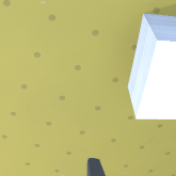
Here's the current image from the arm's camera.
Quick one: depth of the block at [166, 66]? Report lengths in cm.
23.1 cm
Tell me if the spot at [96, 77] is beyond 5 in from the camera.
yes
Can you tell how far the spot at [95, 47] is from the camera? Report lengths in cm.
26.8 cm
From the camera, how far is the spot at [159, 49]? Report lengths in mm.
221 mm
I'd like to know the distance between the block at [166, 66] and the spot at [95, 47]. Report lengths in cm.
6.8 cm
